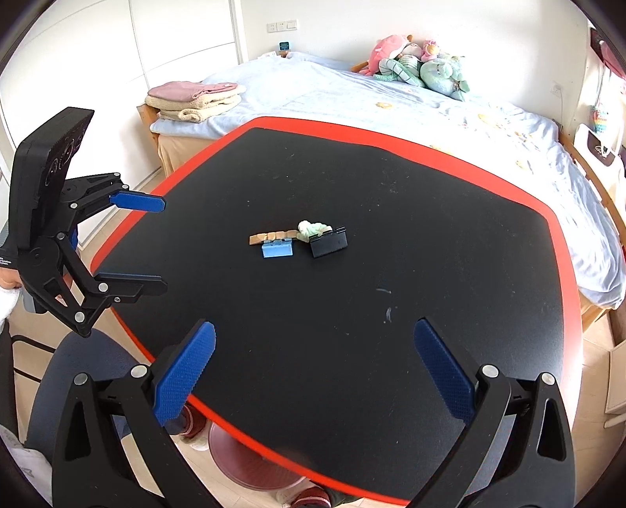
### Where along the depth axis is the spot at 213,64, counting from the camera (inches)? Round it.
Roughly 49 in.

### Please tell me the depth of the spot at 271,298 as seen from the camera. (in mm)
Roughly 231 mm.

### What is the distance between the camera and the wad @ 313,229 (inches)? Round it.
Roughly 10 in.

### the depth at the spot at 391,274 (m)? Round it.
Roughly 0.24 m.

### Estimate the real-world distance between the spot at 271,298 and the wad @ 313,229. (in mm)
Roughly 85 mm.

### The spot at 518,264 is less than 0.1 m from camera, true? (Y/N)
N.

